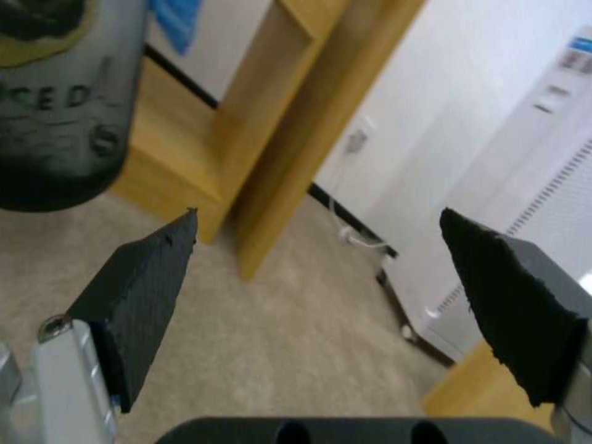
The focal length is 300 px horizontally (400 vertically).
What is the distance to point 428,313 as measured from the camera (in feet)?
4.056

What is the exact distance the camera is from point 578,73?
3.613 ft

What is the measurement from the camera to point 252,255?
0.709m

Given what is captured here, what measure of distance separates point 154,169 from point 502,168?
127.3 cm

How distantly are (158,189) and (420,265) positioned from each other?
1.117 metres

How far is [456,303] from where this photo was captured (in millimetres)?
1256

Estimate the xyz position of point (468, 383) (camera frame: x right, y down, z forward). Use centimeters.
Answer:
(52.5, 37.1, 90.8)

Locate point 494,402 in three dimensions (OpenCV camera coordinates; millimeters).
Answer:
(564, 386, 847)

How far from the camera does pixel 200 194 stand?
2.136ft

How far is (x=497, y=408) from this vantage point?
32.79 inches

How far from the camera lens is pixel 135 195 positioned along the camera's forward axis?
60.3 centimetres

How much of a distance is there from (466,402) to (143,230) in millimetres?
957

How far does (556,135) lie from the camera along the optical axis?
1.087 metres

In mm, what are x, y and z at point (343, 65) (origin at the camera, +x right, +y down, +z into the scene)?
(98, -243, 619)

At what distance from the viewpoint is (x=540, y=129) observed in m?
1.137
